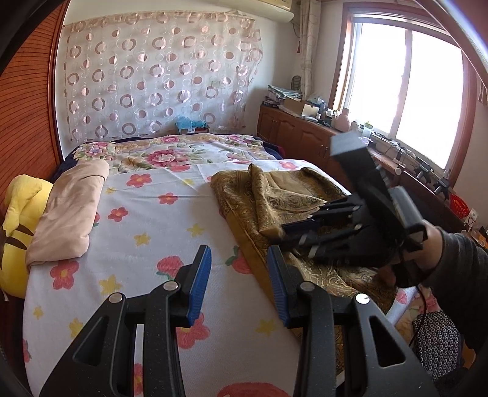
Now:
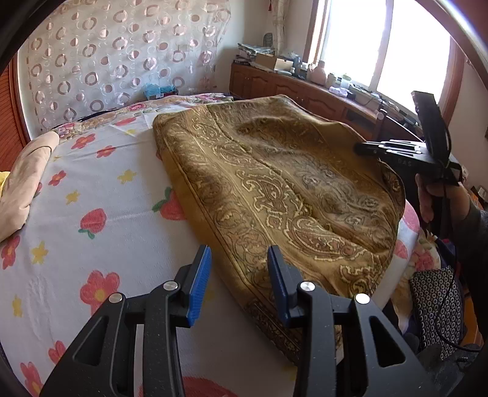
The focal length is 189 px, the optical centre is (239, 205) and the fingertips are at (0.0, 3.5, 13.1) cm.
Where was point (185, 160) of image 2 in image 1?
[250, 227]
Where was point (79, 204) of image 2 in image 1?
[150, 247]
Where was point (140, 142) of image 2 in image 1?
[201, 196]
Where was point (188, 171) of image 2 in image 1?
[255, 239]
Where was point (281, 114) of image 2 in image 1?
[320, 186]
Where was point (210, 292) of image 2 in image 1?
[272, 325]
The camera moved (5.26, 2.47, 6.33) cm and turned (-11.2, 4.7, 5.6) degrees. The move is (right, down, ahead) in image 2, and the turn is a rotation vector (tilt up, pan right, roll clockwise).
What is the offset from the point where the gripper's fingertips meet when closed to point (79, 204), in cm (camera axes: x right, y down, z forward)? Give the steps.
Match in image 1: (150, 247)
Lens distortion: too large to triangulate
Depth by eye ~ 15.6 cm
Right of the camera ~ -18.0 cm
Down from the camera ~ -0.2 cm
Offset = (right, down, depth) - fingertips = (-18.0, -0.2, 15.6) - (0.0, 3.5, 13.1) = (-18.0, -3.7, 2.5) cm
Between the fingers? no
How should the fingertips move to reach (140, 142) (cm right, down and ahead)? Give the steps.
Match in image 1: (201, 196)
Lens distortion: too large to triangulate
Depth by eye ~ 24.7 cm
Right of the camera ~ -14.9 cm
Down from the camera ~ -9.6 cm
Offset = (right, down, depth) - fingertips = (-14.9, -9.6, 24.7) - (0.0, 3.5, 13.1) = (-14.9, -13.1, 11.6) cm
Between the fingers? no
